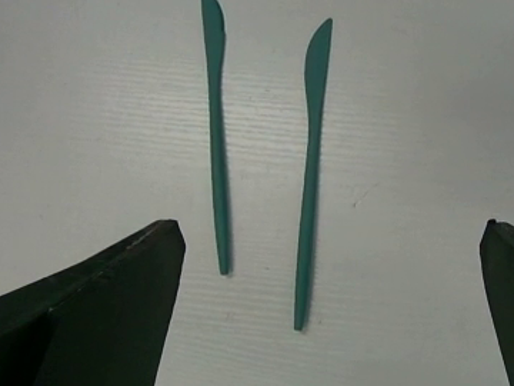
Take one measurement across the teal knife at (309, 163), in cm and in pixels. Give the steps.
True size ≈ 18.1 cm
Edges: (296, 329), (320, 27)
Size in the image = √((320 − 296)² + (329 − 27)²) = 303 px
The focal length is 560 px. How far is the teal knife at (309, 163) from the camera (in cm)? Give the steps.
Depth = focal length × true size / size in the image = 560 × 18.1 / 303 = 33.5 cm
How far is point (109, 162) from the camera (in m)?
0.360
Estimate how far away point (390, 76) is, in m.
0.338
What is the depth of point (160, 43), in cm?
37.0
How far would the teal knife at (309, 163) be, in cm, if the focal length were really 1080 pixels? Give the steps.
Depth = focal length × true size / size in the image = 1080 × 18.1 / 303 = 64.5 cm
